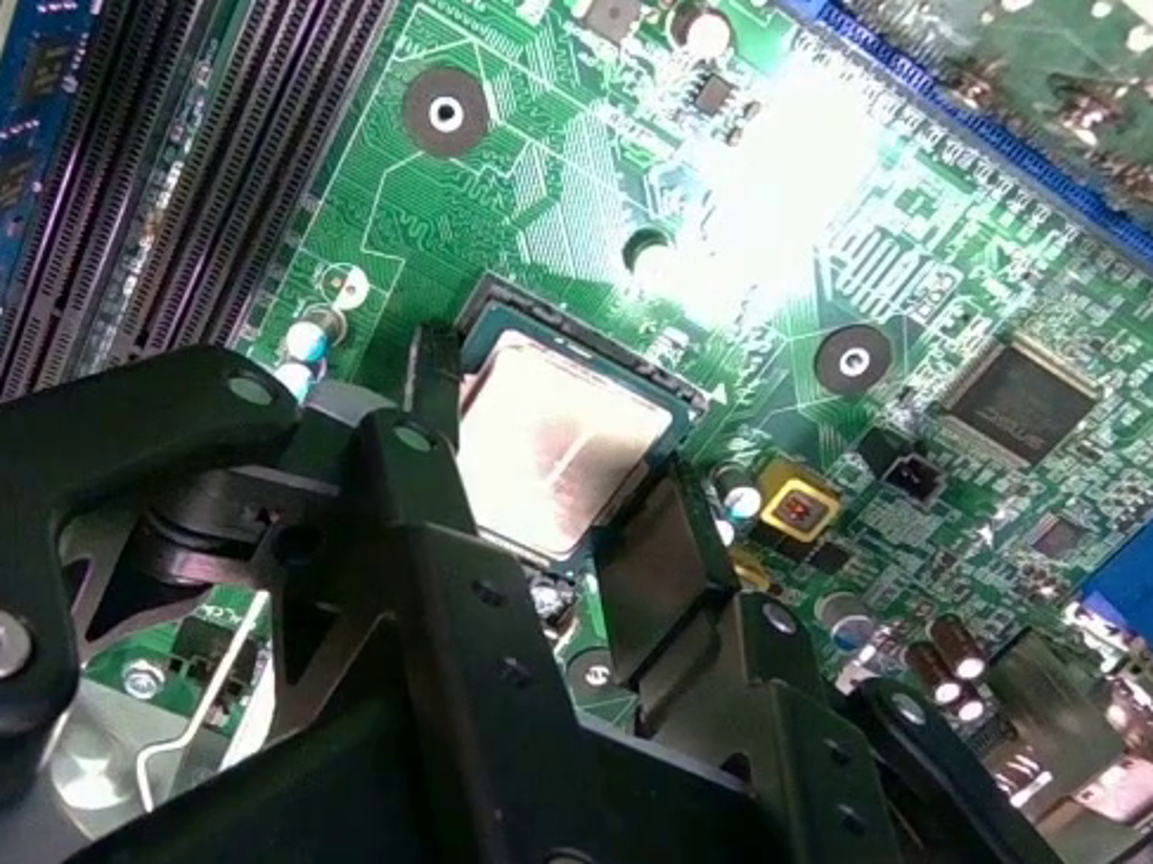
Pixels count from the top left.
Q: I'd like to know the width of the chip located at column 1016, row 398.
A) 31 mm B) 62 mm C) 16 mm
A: C)
